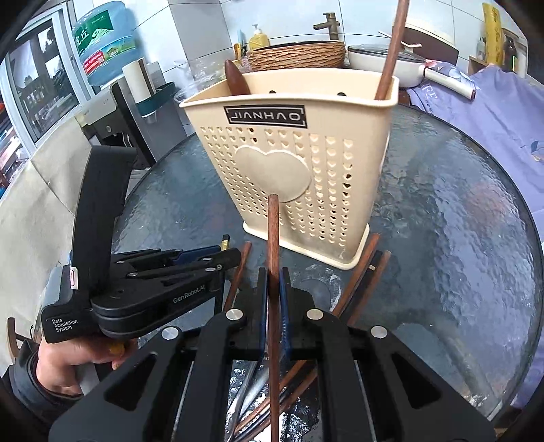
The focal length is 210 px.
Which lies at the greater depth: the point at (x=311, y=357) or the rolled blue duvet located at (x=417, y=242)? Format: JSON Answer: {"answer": null}
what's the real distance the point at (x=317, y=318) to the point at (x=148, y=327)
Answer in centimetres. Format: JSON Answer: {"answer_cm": 8.3}
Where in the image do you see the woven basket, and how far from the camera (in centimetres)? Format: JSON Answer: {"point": [299, 54], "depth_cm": 50.8}
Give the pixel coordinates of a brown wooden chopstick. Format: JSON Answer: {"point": [273, 238]}
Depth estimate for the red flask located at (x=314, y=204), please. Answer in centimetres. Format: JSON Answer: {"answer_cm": null}
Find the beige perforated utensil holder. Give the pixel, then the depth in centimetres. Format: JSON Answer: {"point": [292, 163], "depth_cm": 12.2}
